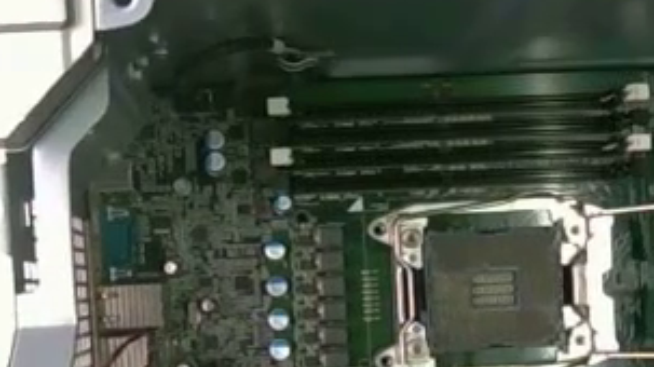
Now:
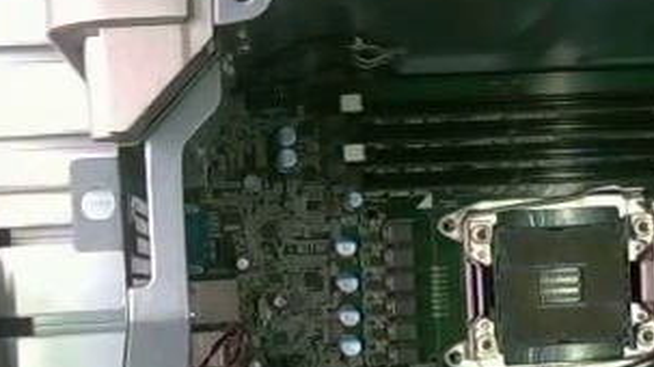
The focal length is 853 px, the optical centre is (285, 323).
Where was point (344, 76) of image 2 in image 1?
[277, 79]
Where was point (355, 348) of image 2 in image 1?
[284, 352]
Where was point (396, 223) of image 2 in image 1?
[326, 227]
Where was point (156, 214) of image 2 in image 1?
[42, 220]
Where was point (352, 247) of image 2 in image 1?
[281, 250]
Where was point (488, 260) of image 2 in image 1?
[419, 263]
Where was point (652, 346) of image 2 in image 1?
[585, 350]
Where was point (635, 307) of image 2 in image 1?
[568, 311]
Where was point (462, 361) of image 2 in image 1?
[394, 365]
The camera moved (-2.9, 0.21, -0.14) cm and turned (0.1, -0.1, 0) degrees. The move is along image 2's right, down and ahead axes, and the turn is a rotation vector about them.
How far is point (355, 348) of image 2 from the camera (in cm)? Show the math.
In image 1: (284, 352)
Lens distortion: small
With the camera's turn undone = (284, 352) rotated by (-0.1, 0.1, 0) degrees = (285, 353)
Parallax in x = 285 − 355 = -70 px
Pixels from centre = 285 − 285 = 0 px
Depth = (focal length × move right − pixels from centre × move ahead) / parallax = (853 × (-2.9) − 0 × (-0.14)) / (-70) = (-2473.7 − 0) / (-70) = -2473.7 / (-70) = 35.3 cm
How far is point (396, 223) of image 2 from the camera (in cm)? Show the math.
In image 1: (326, 227)
Lens distortion: small
With the camera's turn undone = (326, 227) rotated by (-0.1, 0.1, 0) degrees = (327, 228)
Parallax in x = 327 − 396 = -69 px
Pixels from centre = 327 − 285 = 42 px
Depth = (focal length × move right − pixels from centre × move ahead) / parallax = (853 × (-2.9) − 42 × (-0.14)) / (-69) = (-2473.7 − (-5.88)) / (-69) = -2467.82 / (-69) = 35.8 cm
